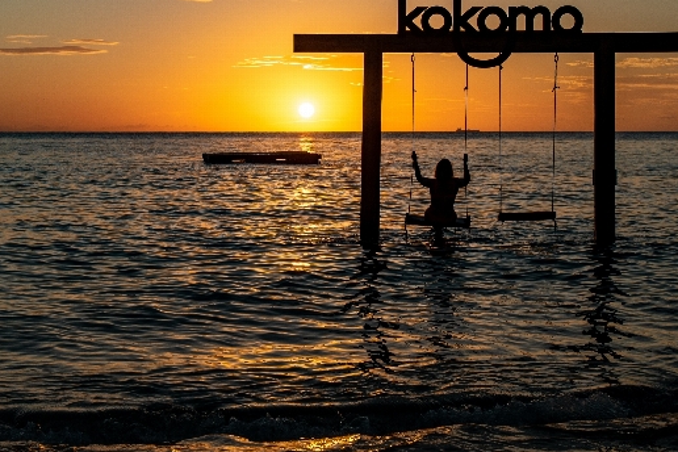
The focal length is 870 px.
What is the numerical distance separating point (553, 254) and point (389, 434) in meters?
13.6

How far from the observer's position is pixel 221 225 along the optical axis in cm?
2666

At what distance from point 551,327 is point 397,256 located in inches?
304

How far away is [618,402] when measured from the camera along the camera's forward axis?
8.69 metres

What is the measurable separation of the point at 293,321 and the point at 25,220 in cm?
1701

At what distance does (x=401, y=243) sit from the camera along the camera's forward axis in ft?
73.2

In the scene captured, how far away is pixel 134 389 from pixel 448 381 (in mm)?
3245

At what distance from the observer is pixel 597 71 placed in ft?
60.3

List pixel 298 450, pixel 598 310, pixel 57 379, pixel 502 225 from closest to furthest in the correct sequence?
pixel 298 450 → pixel 57 379 → pixel 598 310 → pixel 502 225

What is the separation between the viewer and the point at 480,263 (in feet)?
63.0

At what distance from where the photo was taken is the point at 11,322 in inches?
467

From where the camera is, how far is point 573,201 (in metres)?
36.0

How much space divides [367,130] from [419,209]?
521 inches

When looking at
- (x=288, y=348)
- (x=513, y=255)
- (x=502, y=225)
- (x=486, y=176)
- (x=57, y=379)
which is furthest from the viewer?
(x=486, y=176)

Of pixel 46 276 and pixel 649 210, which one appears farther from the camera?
pixel 649 210

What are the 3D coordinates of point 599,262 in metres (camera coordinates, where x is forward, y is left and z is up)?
(19.02, -5.39, -0.73)

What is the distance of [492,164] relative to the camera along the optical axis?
7445 cm

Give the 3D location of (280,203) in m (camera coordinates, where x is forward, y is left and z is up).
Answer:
(36.22, 2.45, 0.96)

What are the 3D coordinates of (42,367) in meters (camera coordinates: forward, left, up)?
(9.51, 3.29, -1.58)

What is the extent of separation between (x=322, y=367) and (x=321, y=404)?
4.82ft

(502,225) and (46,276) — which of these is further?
(502,225)

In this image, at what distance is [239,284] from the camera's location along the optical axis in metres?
15.7
